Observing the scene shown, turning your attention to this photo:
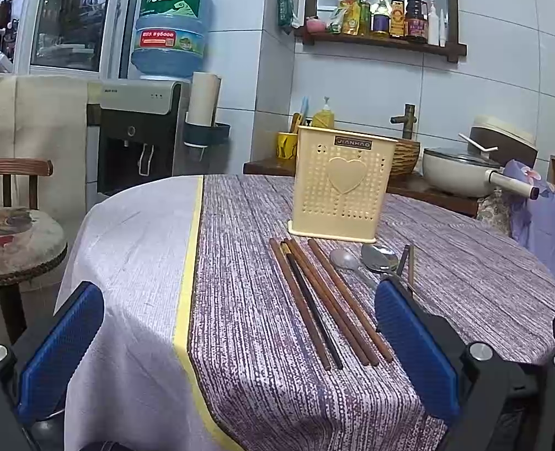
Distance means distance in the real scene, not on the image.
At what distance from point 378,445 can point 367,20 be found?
4.838 ft

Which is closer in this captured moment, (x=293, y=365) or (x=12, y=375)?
(x=12, y=375)

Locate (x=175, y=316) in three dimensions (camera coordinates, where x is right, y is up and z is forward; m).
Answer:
(-0.082, -0.076, 0.262)

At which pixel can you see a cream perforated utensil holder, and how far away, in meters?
(341, 190), 0.472 meters

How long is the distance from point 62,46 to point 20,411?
4.043ft

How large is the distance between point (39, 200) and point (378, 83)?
140.2cm

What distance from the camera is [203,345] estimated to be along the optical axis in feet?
0.766

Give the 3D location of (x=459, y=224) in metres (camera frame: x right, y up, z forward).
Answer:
(0.392, -0.008, 0.655)

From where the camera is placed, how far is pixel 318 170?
1.521ft

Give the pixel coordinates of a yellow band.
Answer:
(186,284)

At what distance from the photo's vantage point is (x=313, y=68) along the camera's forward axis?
55.73 inches

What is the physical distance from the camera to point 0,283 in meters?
0.438

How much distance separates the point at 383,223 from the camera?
0.602 m

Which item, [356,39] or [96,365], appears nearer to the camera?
[96,365]

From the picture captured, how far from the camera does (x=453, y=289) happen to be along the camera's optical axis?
36.8 centimetres

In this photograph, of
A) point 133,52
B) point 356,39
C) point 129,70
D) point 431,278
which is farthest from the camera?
point 356,39

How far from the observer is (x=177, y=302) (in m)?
0.281

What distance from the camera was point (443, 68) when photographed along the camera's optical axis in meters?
1.236

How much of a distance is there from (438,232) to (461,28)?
1.157 meters
